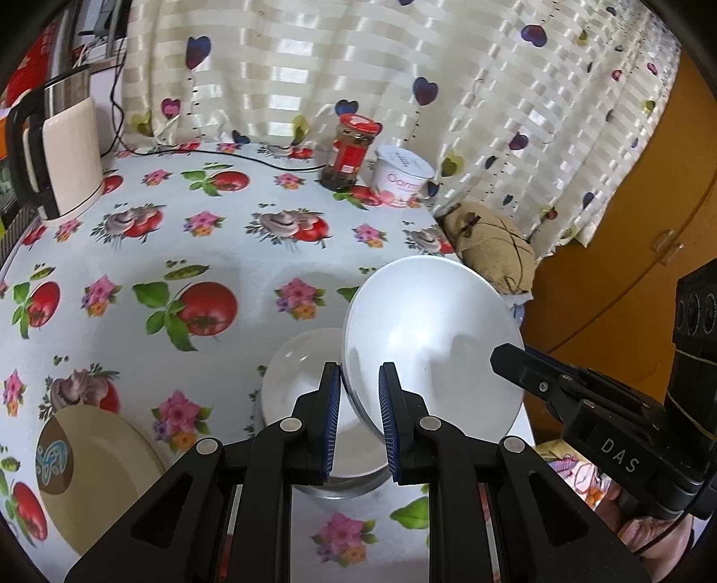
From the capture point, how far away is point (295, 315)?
289mm

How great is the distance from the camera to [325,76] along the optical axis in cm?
37.3

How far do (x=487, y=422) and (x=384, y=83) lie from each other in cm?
56.3

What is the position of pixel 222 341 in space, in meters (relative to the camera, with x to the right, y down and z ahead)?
(-0.129, 0.038, 0.244)

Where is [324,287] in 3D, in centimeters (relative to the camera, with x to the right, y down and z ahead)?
(-3.8, -1.6, 32.3)

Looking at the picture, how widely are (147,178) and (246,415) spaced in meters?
0.422

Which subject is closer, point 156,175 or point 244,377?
point 244,377

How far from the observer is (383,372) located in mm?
113

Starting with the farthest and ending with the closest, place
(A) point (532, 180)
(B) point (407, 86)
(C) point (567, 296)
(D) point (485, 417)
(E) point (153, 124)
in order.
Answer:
(C) point (567, 296) > (A) point (532, 180) > (B) point (407, 86) > (E) point (153, 124) > (D) point (485, 417)

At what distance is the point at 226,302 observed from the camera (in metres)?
0.268

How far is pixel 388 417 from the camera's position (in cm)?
8.7

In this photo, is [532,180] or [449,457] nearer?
[449,457]

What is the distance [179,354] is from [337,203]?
13.18 inches

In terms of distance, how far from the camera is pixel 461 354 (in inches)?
6.82

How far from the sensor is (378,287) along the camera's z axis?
0.497ft

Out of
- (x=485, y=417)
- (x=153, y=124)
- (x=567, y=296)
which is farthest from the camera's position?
(x=567, y=296)

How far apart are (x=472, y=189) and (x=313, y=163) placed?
0.464 meters

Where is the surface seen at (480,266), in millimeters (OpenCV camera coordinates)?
(300, -84, 618)

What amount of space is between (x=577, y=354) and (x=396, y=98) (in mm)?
959

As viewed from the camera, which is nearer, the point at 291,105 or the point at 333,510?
the point at 333,510

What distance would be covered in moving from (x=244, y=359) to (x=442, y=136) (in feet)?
1.702

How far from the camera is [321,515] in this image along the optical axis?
18.1 cm

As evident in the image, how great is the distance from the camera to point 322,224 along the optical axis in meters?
0.393
